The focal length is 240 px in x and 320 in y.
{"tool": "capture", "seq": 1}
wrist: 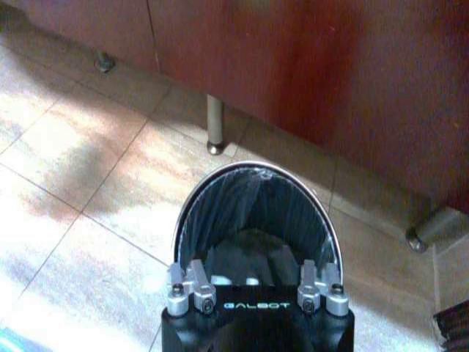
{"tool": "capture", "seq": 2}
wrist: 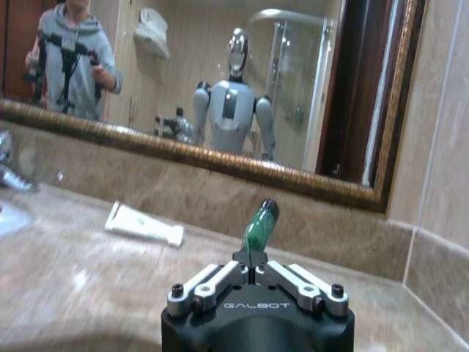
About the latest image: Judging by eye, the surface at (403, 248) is 637mm from the camera.
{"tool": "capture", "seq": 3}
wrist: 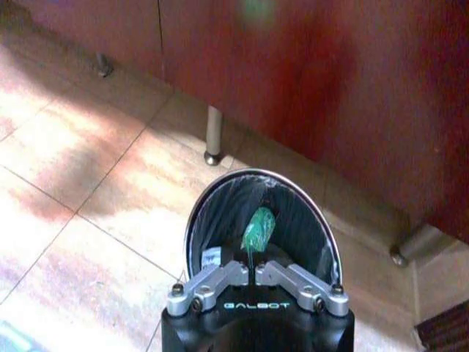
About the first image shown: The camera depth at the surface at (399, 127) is 425mm.
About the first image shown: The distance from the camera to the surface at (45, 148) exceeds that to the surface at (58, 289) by 165mm.
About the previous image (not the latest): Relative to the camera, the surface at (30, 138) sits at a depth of 730mm.
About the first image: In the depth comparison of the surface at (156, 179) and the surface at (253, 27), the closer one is the surface at (253, 27).
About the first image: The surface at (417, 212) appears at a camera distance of 689mm.
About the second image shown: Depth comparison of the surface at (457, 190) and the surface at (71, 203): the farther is the surface at (71, 203).
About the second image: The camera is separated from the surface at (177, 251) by 539mm.
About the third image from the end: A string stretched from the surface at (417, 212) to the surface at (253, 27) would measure 625mm.
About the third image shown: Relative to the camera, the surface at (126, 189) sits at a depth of 669mm.
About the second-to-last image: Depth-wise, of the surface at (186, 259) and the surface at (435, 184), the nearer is the surface at (186, 259).
